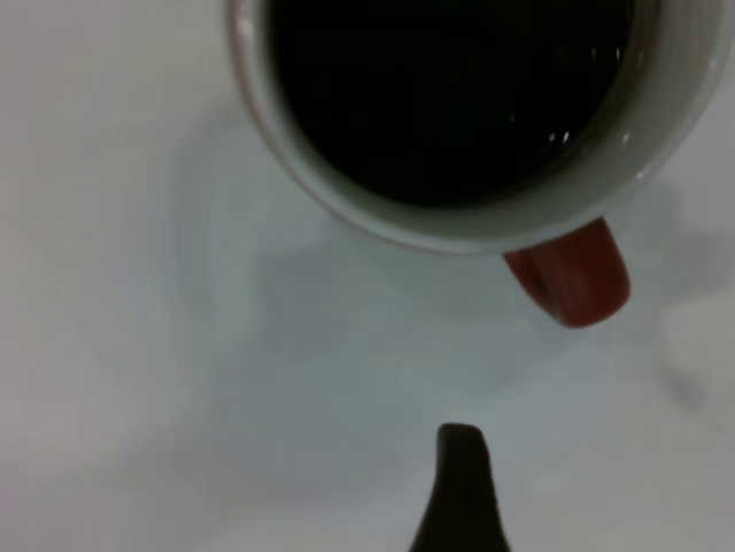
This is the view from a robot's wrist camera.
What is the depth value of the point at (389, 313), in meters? The point at (389, 313) sits about 0.247 meters away.
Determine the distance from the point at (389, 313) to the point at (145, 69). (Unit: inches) It's about 4.4 inches.
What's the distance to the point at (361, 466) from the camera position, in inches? Looks like 10.5 inches.
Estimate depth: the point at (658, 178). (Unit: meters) About 0.241 meters.
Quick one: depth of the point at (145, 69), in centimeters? I'd say 21.2 centimeters.
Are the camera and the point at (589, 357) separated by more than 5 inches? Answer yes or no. Yes.
